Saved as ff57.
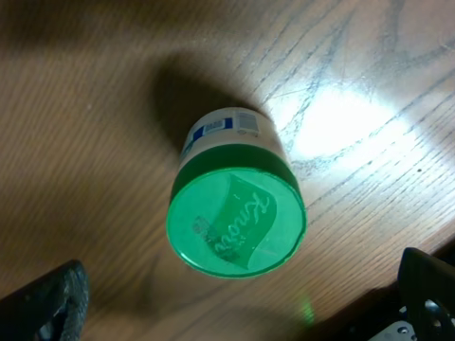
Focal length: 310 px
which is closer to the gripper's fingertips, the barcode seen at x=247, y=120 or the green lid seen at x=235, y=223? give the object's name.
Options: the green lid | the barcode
the green lid

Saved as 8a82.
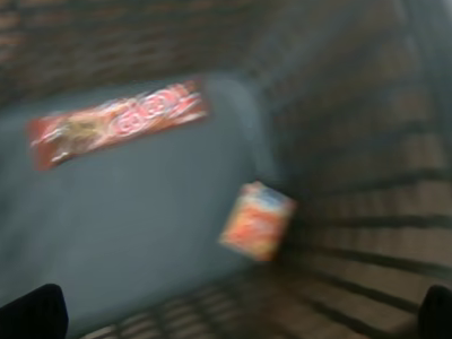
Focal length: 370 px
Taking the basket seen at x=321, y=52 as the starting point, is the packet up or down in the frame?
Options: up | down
down

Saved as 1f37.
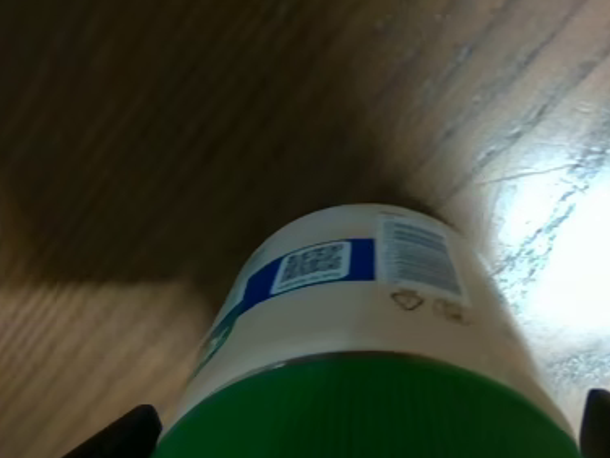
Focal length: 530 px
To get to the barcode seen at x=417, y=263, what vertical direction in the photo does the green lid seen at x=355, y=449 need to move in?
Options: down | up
up

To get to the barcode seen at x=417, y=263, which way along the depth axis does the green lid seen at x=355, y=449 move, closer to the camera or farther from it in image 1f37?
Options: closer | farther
farther

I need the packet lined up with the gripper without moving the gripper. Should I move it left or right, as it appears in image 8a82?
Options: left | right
right

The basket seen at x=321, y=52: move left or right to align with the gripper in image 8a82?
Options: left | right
left

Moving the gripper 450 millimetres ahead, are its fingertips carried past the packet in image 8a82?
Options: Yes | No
Yes

